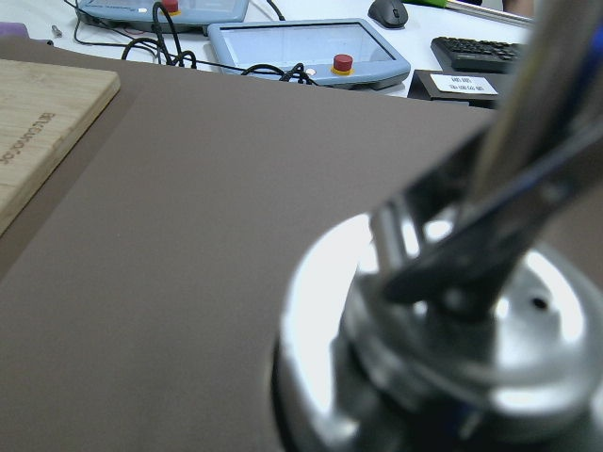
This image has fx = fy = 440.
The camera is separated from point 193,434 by 20 centimeters.
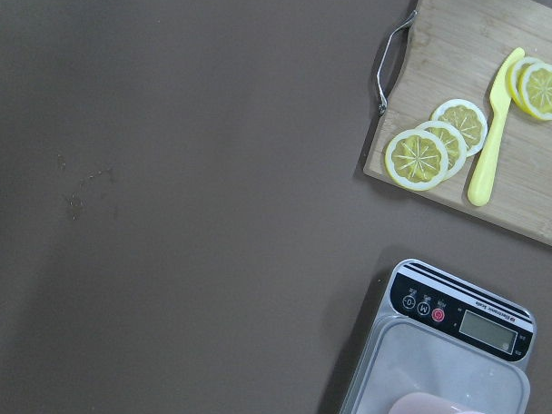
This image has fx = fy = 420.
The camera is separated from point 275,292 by 39 centimeters.
